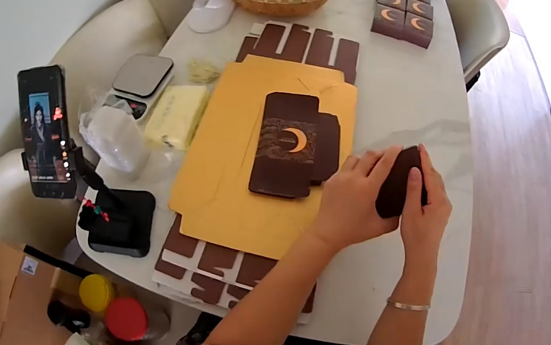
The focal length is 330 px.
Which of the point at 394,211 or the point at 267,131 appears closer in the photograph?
the point at 394,211

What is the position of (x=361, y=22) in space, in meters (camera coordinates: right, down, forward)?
(0.237, -0.408, 0.809)

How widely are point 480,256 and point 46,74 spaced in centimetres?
160.1

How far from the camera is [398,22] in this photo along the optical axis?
76.1 centimetres

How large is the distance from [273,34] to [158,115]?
34.7cm

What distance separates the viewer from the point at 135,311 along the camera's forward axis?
592 mm

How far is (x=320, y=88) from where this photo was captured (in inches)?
25.86

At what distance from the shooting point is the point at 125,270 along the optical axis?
19.85 inches

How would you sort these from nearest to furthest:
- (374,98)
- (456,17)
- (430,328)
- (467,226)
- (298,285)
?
(298,285), (430,328), (467,226), (374,98), (456,17)

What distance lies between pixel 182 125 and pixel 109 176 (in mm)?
183

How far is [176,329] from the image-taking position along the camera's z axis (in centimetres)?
73.7

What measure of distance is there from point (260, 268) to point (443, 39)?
0.791 meters

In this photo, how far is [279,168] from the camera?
0.560 m

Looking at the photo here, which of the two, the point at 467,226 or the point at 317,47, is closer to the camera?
the point at 467,226

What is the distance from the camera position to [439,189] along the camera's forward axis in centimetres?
38.2

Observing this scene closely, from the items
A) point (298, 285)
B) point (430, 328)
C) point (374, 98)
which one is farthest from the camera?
point (374, 98)

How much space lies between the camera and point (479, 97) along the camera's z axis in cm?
162.1

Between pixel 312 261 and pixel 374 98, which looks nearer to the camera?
pixel 312 261

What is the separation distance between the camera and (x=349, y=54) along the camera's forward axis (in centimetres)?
73.5

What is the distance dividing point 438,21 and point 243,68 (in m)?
0.645

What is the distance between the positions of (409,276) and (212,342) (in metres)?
0.260

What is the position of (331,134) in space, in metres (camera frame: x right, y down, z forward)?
(0.103, -0.069, 0.594)

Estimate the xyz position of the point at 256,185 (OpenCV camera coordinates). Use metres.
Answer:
(-0.031, 0.022, 0.551)
